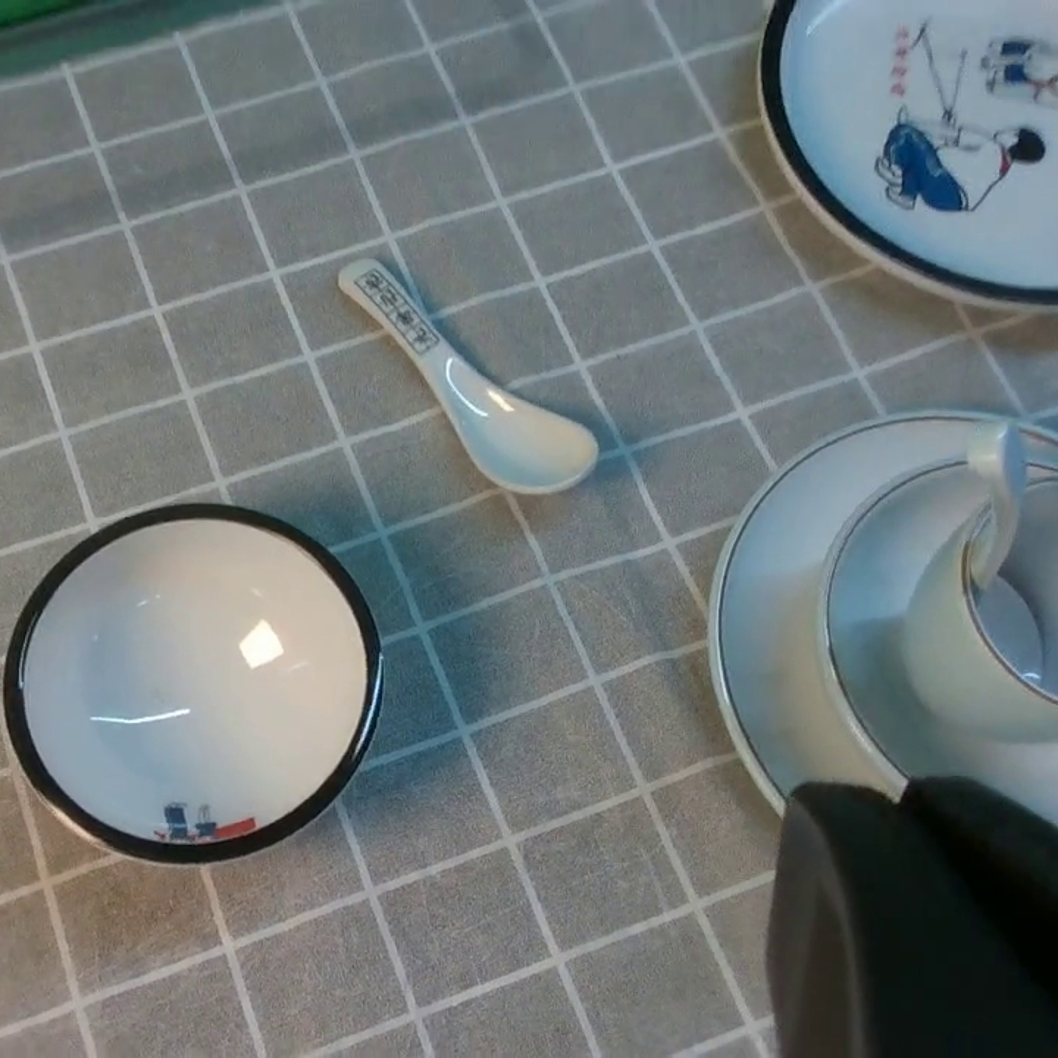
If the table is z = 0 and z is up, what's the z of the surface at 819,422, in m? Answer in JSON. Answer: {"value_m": 0.000}
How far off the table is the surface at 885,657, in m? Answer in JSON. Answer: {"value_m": 0.040}
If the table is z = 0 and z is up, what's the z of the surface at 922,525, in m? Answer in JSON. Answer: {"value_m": 0.042}
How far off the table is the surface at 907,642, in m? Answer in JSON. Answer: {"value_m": 0.050}
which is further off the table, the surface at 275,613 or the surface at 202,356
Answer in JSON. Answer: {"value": "surface at 275,613"}
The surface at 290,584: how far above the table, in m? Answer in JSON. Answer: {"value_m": 0.043}
